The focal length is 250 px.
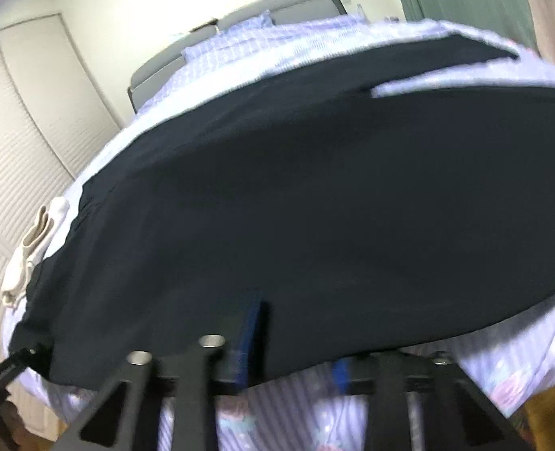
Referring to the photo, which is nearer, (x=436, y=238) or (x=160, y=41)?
(x=436, y=238)

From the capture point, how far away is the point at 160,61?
56.58 inches

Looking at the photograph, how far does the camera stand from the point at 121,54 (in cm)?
153.3

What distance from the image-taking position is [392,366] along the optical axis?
60 mm

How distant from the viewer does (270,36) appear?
3.588 ft

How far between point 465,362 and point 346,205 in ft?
0.355

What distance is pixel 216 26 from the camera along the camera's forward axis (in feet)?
4.436

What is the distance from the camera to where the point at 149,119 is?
0.648m

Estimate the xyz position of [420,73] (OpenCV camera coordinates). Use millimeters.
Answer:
(173, -187, 223)

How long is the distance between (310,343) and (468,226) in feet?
0.321

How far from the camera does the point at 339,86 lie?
25.4 centimetres

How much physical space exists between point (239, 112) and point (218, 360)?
0.311 meters

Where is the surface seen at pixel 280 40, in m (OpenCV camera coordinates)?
(0.006, -1.003, 1.067)

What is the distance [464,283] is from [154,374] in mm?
127

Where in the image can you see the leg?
[327, 200]

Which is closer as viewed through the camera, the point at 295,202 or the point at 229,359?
the point at 229,359

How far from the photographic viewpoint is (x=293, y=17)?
49.23 inches
